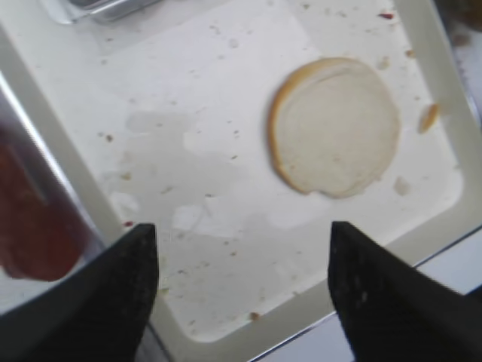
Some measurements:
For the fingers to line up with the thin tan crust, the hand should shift 0.02 metres to the right.
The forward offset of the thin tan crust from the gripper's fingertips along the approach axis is 0.13 metres.
